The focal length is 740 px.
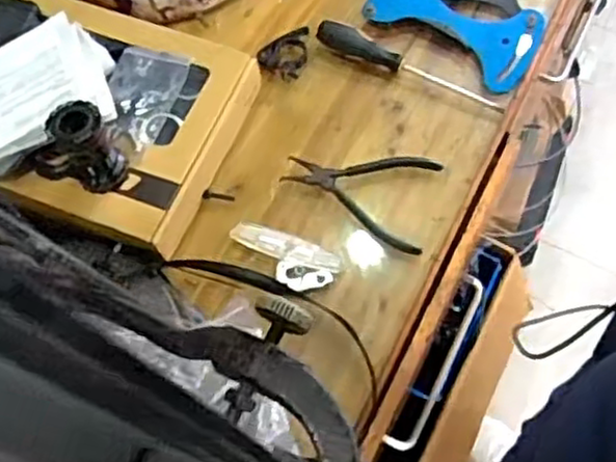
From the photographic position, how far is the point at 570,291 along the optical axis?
142.5 centimetres

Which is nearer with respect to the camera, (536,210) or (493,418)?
(536,210)

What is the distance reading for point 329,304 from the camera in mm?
713

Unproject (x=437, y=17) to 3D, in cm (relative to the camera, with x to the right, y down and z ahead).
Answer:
(14.9, -24.5, 81.4)

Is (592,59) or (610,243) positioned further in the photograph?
(592,59)

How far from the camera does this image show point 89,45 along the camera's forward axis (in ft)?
2.407

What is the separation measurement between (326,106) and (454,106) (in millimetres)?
142

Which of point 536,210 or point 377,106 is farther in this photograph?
point 536,210

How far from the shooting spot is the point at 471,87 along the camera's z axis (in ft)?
2.589

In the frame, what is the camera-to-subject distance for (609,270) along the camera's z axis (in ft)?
4.903

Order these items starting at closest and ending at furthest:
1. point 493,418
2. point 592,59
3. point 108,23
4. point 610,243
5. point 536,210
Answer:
point 108,23, point 536,210, point 493,418, point 610,243, point 592,59

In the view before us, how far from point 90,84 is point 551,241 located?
3.578 feet

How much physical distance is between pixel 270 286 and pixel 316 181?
0.384 feet

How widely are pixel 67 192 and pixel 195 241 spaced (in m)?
0.129

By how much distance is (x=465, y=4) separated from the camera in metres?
0.825

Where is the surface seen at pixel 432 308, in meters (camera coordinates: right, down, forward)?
(0.125, 0.077, 0.742)

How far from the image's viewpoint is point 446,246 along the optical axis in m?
0.734

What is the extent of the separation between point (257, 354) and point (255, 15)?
613mm

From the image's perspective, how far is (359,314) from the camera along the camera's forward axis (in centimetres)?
71.4

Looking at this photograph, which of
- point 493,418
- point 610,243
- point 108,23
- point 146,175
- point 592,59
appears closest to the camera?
point 146,175

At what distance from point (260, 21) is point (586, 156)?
39.93 inches

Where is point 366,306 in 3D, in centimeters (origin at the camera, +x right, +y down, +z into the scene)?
(5.7, 7.1, 71.6)

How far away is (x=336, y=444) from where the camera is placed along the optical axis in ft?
1.068
